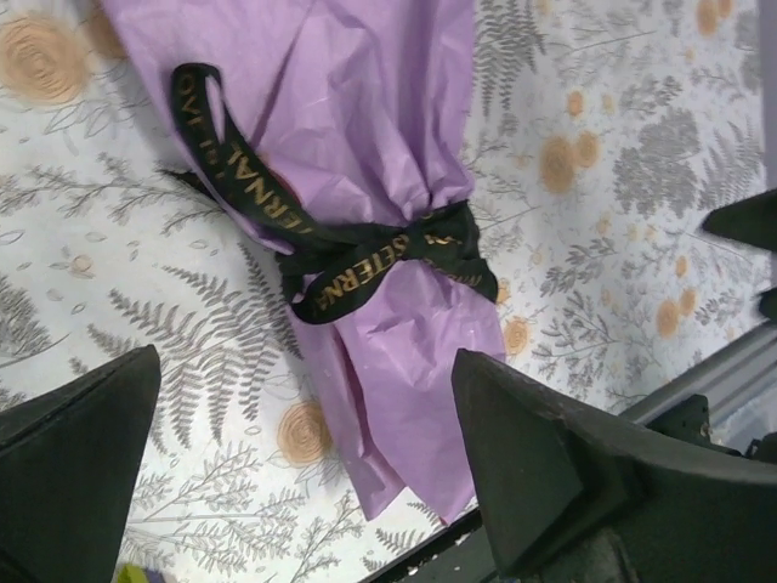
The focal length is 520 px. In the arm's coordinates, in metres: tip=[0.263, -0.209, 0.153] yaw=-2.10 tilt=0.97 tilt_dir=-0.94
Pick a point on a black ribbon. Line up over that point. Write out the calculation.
Black ribbon: at (342, 252)
Going straight down, the gripper lands at: (171, 329)
Offset right in the picture ≈ 0.064 m
Offset up in the picture ≈ 0.039 m
Picture right, in the arm's axes = (cos(yaw), sin(yaw)) = (cos(-2.10), sin(-2.10)) = (-0.505, -0.863)
Picture up, in the arm's axes = (-sin(yaw), cos(yaw)) = (0.863, -0.505)
Move = offset right * picture right + offset up * picture up = 0.064 * (-0.505, -0.863) + 0.039 * (0.863, -0.505) = (0.001, -0.075) m
Target = tip + move = (0.263, -0.209) + (0.001, -0.075) = (0.264, -0.284) m
Distance to move = sqrt(0.001^2 + (-0.075)^2) = 0.075 m
Lined up before moving (within 0.02 m)? 0.075 >= 0.02, so no
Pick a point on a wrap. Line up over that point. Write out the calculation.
Wrap: at (324, 84)
Going straight down, the gripper lands at: (171, 329)
Offset right in the picture ≈ 0.062 m
Offset up in the picture ≈ 0.122 m
Picture right, in the arm's axes = (cos(yaw), sin(yaw)) = (cos(-2.10), sin(-2.10)) = (-0.505, -0.863)
Picture up, in the arm's axes = (-sin(yaw), cos(yaw)) = (0.863, -0.505)
Move = offset right * picture right + offset up * picture up = 0.062 * (-0.505, -0.863) + 0.122 * (0.863, -0.505) = (0.074, -0.115) m
Target = tip + move = (0.263, -0.209) + (0.074, -0.115) = (0.337, -0.324) m
Distance to move = sqrt(0.074^2 + (-0.115)^2) = 0.137 m
Lined up before moving (within 0.02 m)? 0.137 >= 0.02, so no
